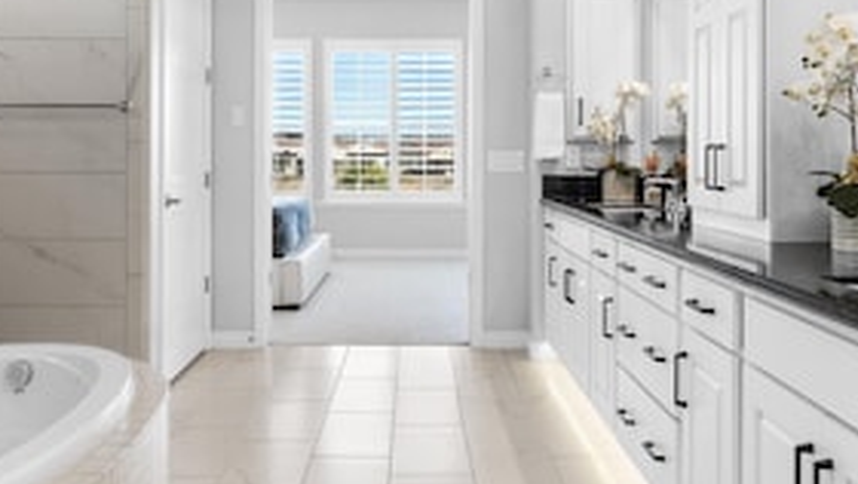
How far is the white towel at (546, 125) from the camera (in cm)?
462.1
